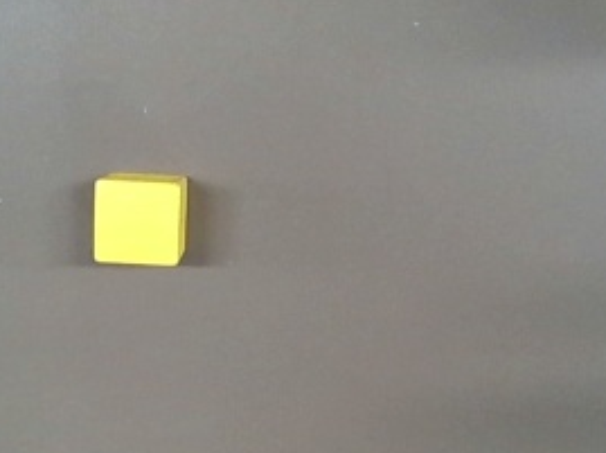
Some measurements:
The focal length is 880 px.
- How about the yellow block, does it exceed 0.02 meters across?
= Yes
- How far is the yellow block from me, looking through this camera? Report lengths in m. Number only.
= 0.512
